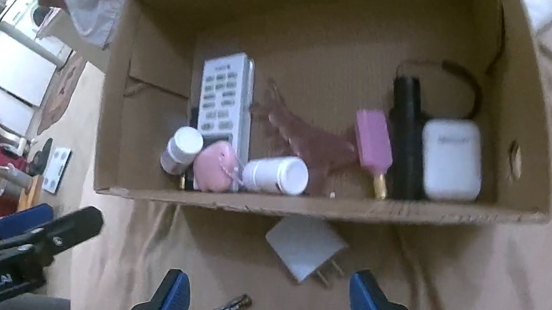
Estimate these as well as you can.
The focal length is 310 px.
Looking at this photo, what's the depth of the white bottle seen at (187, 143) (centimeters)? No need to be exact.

24 centimeters.

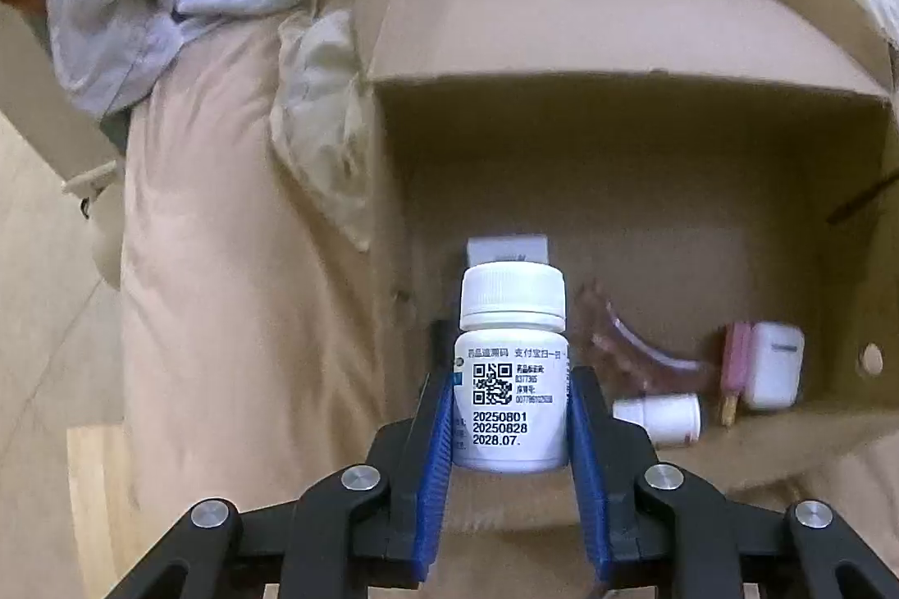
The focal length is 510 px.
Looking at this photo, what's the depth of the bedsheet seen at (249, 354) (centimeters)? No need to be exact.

28 centimeters.

